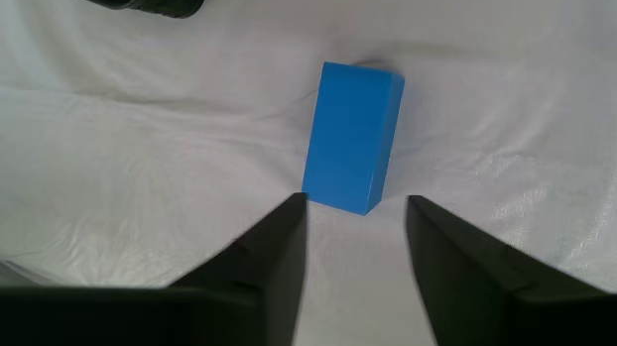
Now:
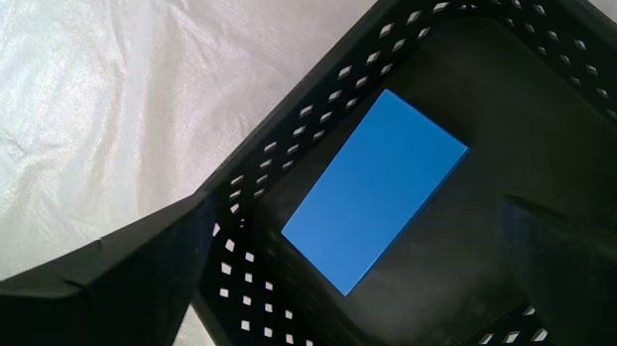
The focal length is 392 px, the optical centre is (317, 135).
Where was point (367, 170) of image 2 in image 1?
moved
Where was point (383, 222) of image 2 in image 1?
moved
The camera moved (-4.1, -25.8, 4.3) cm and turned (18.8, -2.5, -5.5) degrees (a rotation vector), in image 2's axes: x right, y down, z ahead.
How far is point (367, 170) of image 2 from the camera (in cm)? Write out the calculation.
Match in image 1: it moved, so can't triangulate
Depth by eye ≈ 25.6 cm
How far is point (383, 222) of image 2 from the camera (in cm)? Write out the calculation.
Match in image 1: it moved, so can't triangulate
Depth by eye ≈ 25.3 cm
